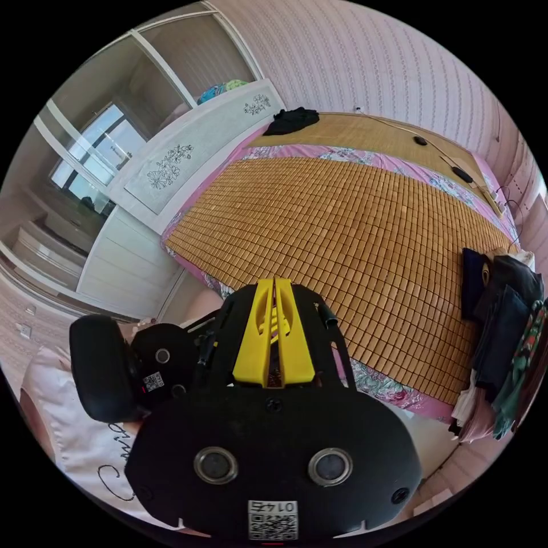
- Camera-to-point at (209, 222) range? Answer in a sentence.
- Seen from the camera, the point at (209, 222) lies at a depth of 81.1 cm.
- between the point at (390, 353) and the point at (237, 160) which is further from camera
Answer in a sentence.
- Of the point at (390, 353) and the point at (237, 160), the one with the larger depth is the point at (237, 160).
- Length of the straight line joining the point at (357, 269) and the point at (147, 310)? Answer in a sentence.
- The segment joining the point at (357, 269) and the point at (147, 310) has a length of 171.4 cm.
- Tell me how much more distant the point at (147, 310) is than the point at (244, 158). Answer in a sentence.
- Measured from the camera, the point at (147, 310) sits behind the point at (244, 158) by 24.6 cm.
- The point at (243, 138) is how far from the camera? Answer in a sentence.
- The range from the camera to the point at (243, 138) is 113.3 cm.
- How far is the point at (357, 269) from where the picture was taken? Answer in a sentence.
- The point at (357, 269) sits 45.6 cm from the camera.
